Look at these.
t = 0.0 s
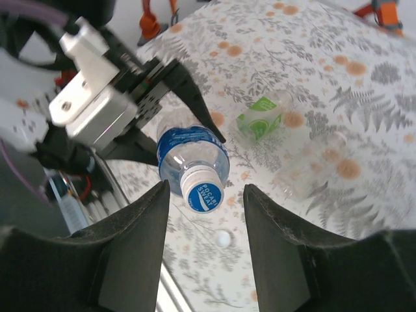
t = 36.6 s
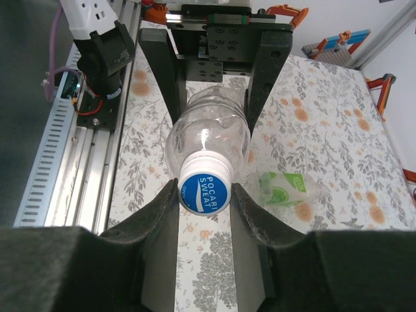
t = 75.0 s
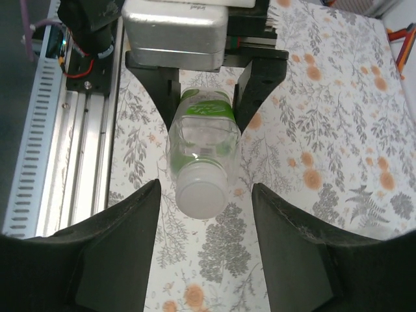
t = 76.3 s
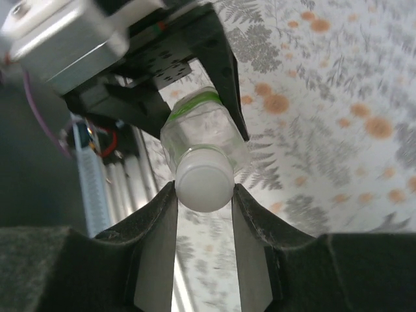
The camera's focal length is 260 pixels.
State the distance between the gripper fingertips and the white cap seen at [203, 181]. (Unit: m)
0.015
